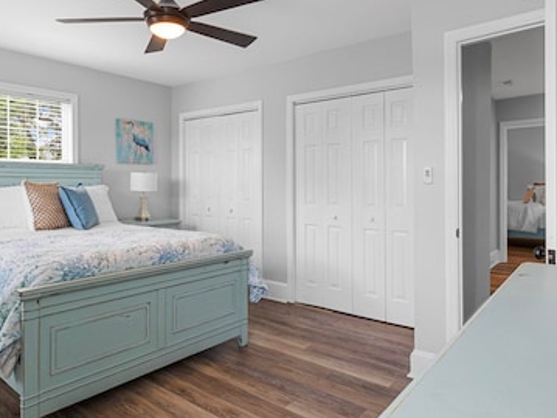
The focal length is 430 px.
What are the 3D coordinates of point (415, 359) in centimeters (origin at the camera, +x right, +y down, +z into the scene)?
(84, 95, 292)

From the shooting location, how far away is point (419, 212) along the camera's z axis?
2.85 metres

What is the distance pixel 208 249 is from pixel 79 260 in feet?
3.13

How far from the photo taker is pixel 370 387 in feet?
8.85

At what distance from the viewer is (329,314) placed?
4145 mm

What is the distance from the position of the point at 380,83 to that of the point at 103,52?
258cm

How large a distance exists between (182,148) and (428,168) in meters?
3.36

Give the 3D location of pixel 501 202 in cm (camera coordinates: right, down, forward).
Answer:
(352, -13, 742)

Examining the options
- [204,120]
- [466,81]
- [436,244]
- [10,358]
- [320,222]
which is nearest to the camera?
[10,358]

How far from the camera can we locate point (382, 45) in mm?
3845

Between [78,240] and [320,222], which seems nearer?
[78,240]

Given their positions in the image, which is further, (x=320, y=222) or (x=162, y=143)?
(x=162, y=143)

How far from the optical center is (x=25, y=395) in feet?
6.34

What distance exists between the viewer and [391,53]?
3.80 meters

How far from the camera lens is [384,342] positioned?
11.4ft

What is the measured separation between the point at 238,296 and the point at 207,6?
1.96 metres

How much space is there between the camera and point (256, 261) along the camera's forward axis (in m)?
4.76

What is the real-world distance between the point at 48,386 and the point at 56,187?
2.06m

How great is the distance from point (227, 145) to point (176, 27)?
2.60 meters

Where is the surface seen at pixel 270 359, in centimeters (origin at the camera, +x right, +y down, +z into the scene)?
(-7, 103, 303)

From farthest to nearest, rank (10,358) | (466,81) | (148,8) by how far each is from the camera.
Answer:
(466,81)
(148,8)
(10,358)

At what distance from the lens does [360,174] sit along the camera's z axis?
159 inches

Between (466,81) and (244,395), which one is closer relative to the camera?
(244,395)
